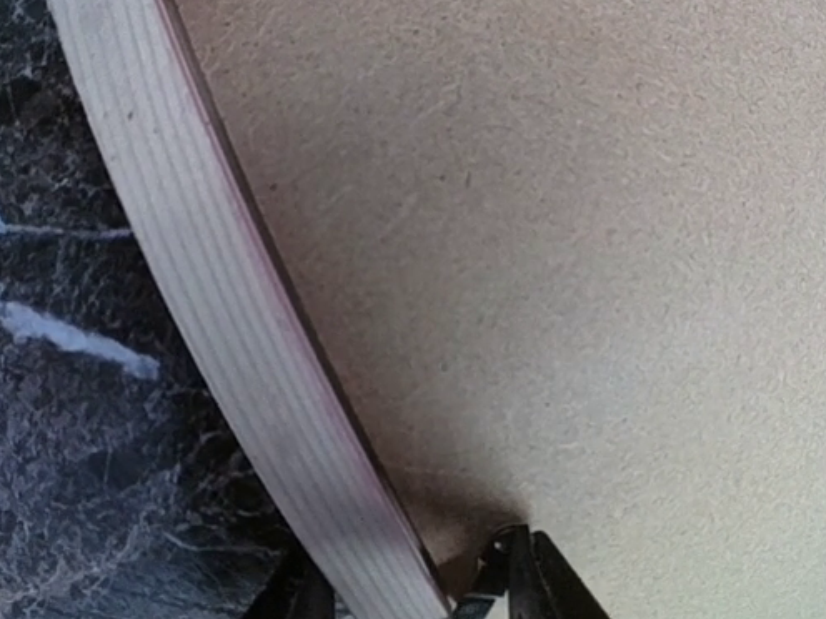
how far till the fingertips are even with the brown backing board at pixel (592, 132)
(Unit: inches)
1.0 inches
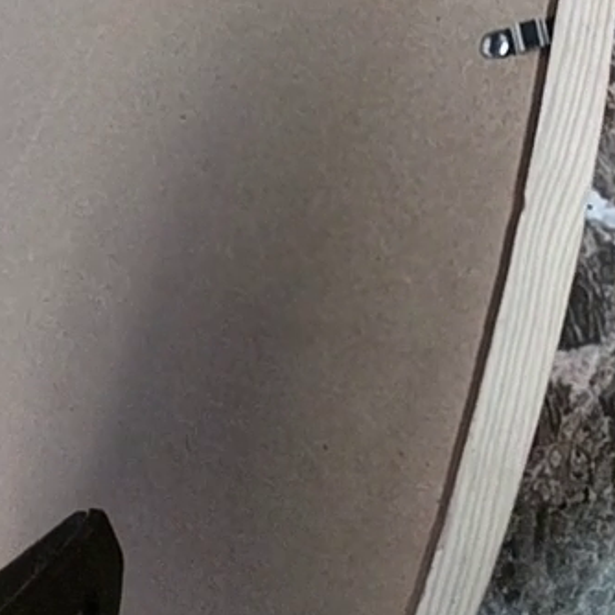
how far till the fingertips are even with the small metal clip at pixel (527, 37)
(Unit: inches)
3.7 inches
